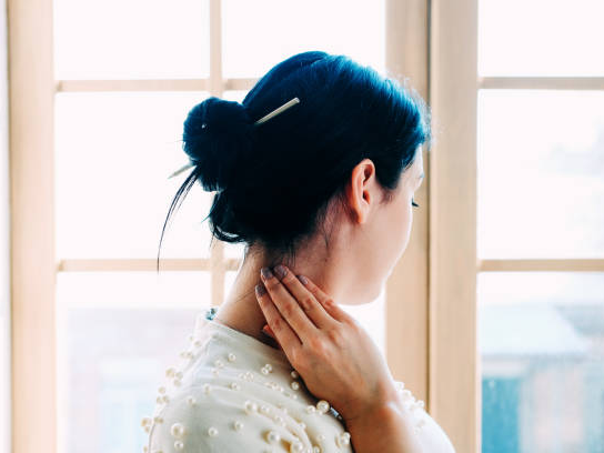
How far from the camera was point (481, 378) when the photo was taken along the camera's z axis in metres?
1.26

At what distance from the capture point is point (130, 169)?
1.23 meters

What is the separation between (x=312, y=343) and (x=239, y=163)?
23 cm

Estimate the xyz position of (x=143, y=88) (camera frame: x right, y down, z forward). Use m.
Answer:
(-0.32, -0.28, 1.20)

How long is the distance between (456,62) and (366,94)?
1.71ft

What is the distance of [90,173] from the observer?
4.04ft

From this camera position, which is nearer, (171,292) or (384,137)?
(384,137)

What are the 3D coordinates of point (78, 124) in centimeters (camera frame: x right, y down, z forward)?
(-46, -21, 123)

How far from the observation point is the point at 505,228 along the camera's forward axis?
123 centimetres

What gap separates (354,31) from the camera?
1.21m

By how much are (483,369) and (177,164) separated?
2.53 ft

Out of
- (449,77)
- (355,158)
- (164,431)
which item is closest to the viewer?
(164,431)

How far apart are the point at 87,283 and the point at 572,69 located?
1.09m

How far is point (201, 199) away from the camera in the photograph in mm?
1249

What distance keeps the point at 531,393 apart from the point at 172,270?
797 mm

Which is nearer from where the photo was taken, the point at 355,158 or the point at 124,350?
the point at 355,158

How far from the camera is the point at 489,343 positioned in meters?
1.25

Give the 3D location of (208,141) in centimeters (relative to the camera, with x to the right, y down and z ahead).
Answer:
(-11, -10, 71)

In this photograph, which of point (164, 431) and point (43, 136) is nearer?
point (164, 431)

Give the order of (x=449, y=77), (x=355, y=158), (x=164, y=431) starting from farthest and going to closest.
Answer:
(x=449, y=77)
(x=355, y=158)
(x=164, y=431)

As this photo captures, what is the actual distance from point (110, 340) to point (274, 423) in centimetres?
73

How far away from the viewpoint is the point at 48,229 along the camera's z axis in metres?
1.20

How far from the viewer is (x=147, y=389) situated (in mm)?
1278
